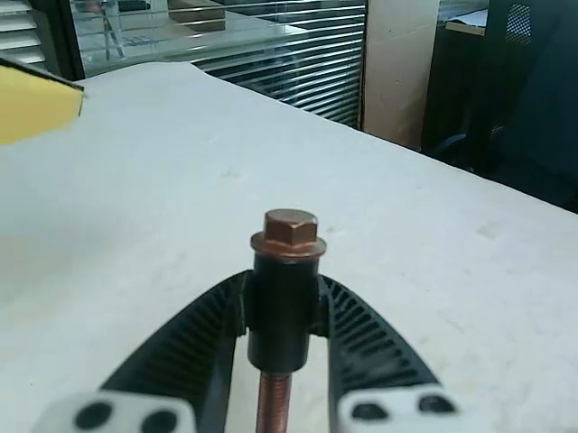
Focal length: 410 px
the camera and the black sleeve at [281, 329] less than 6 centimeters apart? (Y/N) N.
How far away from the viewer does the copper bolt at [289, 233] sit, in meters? About 0.114 meters.
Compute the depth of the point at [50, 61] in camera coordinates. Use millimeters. About 606 millimeters.
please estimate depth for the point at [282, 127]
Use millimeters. About 534 millimeters.
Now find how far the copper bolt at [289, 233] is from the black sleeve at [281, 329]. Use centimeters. About 3.0 centimeters.
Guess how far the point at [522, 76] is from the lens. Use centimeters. About 47.2 centimeters.
